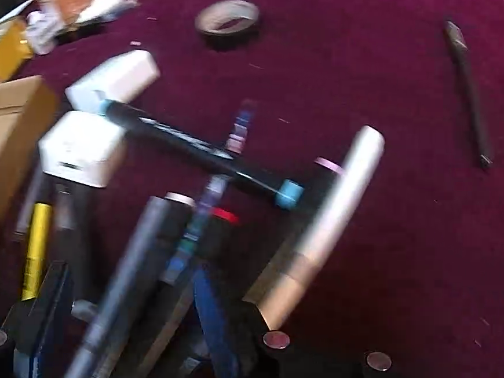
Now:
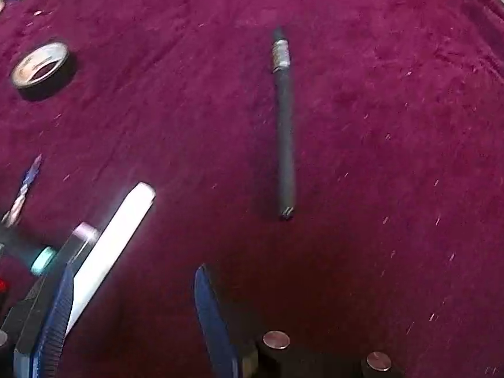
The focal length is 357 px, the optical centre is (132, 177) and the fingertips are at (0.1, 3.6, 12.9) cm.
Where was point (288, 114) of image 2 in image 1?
[473, 86]
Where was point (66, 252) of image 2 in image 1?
[319, 182]
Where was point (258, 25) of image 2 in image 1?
[423, 10]
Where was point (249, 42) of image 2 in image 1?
[420, 23]
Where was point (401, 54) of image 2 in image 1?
out of view
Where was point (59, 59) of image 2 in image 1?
[249, 14]
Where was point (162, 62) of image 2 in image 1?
[348, 30]
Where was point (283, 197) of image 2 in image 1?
[484, 152]
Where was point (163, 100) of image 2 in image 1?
[358, 62]
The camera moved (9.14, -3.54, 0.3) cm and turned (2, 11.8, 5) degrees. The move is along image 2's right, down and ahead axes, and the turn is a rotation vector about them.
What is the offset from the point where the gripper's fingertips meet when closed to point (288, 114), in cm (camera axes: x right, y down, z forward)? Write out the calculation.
Match in image 1: (473, 86)
Lens distortion: too large to triangulate
Depth by eye ~ 18.4 cm
Right of the camera ~ 8.8 cm
Down from the camera ~ -3.5 cm
Offset = (right, down, depth) - fingertips = (8.8, -3.5, 18.4) - (0.1, 3.6, 12.9) = (8.7, -7.1, 5.5) cm
Is that point where the fingertips would close? no
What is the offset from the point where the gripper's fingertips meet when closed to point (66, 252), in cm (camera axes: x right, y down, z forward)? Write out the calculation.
Match in image 1: (319, 182)
Lens distortion: too large to triangulate
Depth by eye ~ 18.0 cm
Right of the camera = (x - centre x) * depth / focal length = (66 - 132) * 18.0 / 357 = -3.3 cm
Down from the camera = (y - centre y) * depth / focal length = (252 - 177) * 18.0 / 357 = 3.8 cm
Offset = (right, down, depth) - fingertips = (-3.3, 3.8, 18.0) - (0.1, 3.6, 12.9) = (-3.4, 0.2, 5.1) cm
Is that point where the fingertips would close? no
